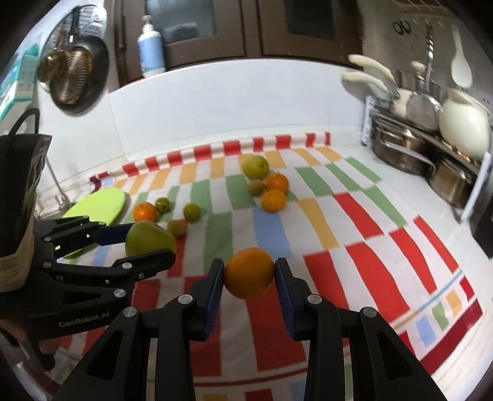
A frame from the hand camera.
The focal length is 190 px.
If the image were rotated by 180 degrees, would the green fruit near (146, 237) lie to the right or left of the small orange citrus near (273, 199)?
=> right
If the robot grabbed the green fruit near (146, 237) when it meant to grab the small orange citrus near (273, 199), did it err to the right or left?
=> left
A rangefinder aimed at the small orange citrus near (273, 199) accidentally measured the green fruit near (146, 237) instead. Is the resulting reading for the small orange citrus near (273, 199) too low or too high?
=> too low
